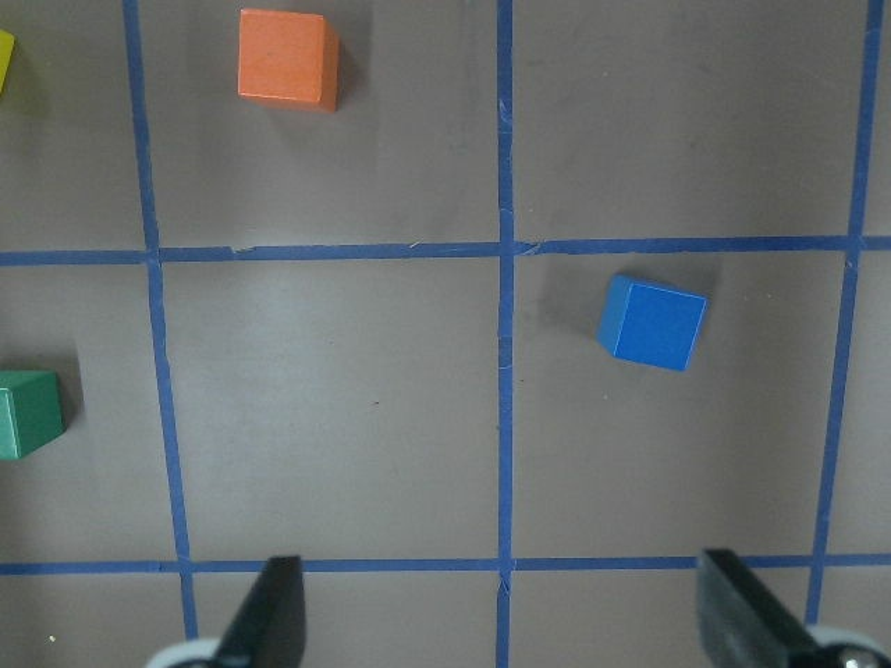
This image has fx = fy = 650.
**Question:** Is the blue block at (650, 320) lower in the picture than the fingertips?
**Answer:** no

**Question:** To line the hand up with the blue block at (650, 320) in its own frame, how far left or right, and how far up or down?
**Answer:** right 11.3 cm / up 3.9 cm

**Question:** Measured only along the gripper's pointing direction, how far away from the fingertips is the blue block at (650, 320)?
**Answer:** 24.7 cm

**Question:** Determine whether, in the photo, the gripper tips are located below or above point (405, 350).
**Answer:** below

